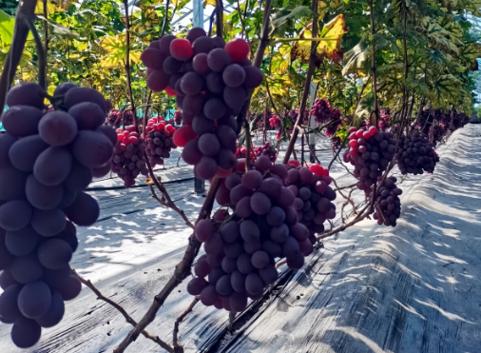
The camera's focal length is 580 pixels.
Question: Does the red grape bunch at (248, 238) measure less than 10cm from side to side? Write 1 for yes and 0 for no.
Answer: 0

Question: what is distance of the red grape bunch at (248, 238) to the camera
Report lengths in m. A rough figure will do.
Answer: 0.58

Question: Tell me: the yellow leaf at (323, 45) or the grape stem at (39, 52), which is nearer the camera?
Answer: grape stem

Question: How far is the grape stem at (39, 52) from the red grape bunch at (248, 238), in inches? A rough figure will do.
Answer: 11

